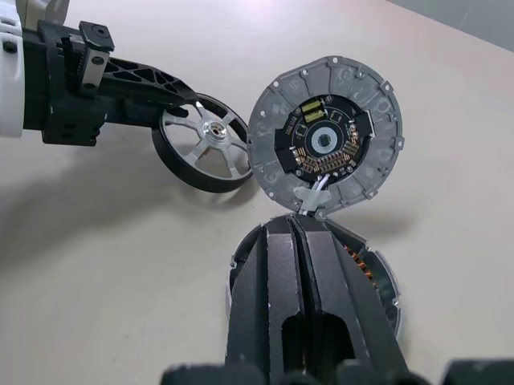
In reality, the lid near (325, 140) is 9.0 centimeters wide.
